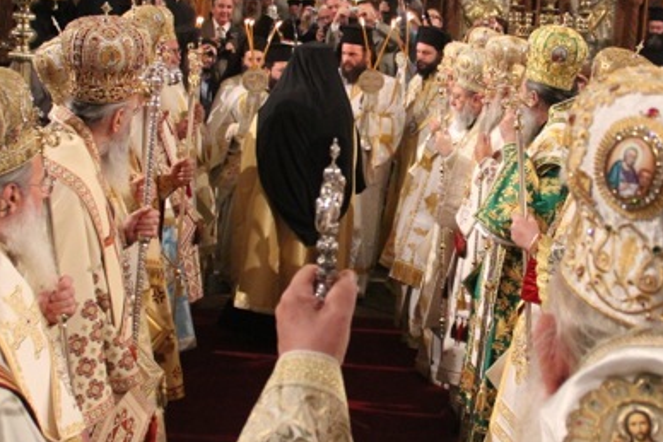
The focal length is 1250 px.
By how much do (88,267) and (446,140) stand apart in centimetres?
338

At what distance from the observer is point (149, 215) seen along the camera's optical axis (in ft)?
14.0

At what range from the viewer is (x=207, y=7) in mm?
13868

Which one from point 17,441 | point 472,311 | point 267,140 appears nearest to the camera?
point 17,441

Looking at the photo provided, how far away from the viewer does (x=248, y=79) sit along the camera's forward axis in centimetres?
889

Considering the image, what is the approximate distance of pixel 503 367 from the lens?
178 inches

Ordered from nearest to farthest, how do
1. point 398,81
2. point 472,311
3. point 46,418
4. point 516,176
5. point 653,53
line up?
point 46,418
point 516,176
point 472,311
point 398,81
point 653,53

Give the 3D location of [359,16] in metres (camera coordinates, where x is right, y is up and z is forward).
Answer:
(0.22, 1.59, 9.68)

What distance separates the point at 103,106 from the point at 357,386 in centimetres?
350

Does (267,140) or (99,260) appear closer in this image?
(99,260)

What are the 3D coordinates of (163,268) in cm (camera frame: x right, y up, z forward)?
(-74, -21, 567)

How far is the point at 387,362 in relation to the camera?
7785mm

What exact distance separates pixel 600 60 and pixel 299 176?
2.76 metres

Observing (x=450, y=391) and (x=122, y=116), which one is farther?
(x=450, y=391)

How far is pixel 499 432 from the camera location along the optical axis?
4.06 m

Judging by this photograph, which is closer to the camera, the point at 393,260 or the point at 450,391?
the point at 450,391

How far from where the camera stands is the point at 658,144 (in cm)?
136

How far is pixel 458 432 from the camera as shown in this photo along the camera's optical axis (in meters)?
6.40

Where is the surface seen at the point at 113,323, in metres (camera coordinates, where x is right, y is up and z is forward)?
(-0.66, -0.31, 3.92)

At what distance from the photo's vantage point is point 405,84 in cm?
928

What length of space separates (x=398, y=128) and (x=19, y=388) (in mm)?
7014

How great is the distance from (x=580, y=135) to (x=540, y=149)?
316 centimetres

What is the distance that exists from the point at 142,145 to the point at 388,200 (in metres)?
4.11
